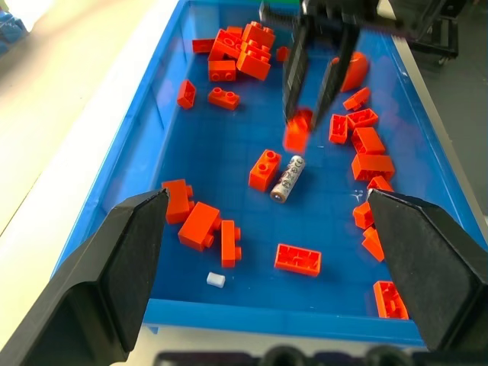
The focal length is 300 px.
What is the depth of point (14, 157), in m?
0.272
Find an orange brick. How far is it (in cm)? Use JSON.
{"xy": [264, 168], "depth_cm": 24.1}
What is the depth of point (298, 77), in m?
0.222
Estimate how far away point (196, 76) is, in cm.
33.6
